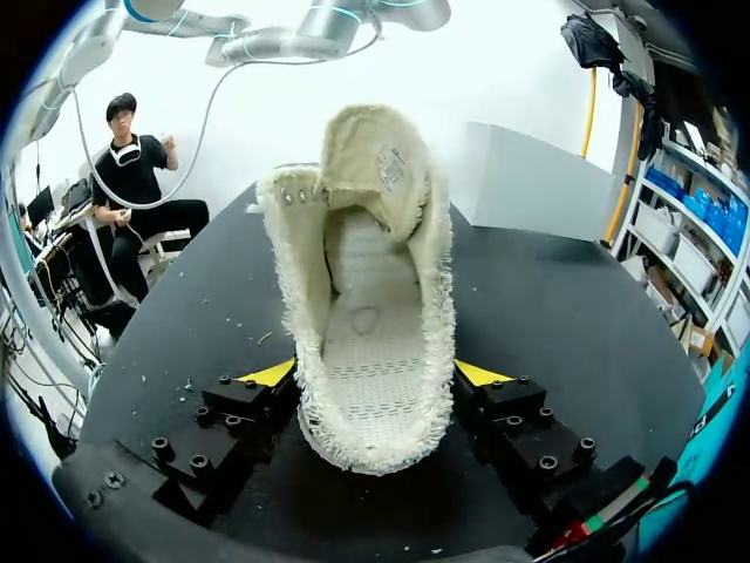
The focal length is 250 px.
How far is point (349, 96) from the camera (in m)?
1.09
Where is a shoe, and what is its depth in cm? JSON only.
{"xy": [376, 275], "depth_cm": 17.1}
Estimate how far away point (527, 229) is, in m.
0.32
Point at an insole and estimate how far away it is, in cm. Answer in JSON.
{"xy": [373, 352], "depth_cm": 13.5}
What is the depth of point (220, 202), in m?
1.39
